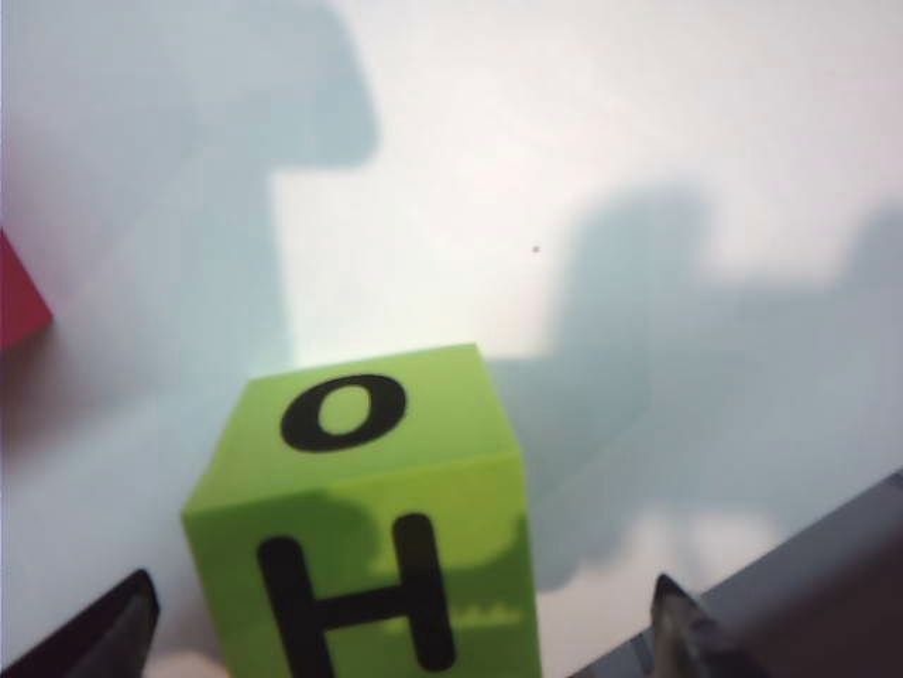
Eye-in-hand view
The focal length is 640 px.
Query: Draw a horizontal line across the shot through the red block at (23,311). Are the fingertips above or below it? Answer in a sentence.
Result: The fingertips appear below the red block at (23,311) in the shot.
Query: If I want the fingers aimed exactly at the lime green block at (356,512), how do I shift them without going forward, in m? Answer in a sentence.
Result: To aim the arm at the lime green block at (356,512), jog it 0.01 meters to the left and 0.01 meters up.
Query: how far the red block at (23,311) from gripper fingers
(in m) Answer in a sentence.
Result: The distance from the fingertips to the red block at (23,311) is 0.09 meters.
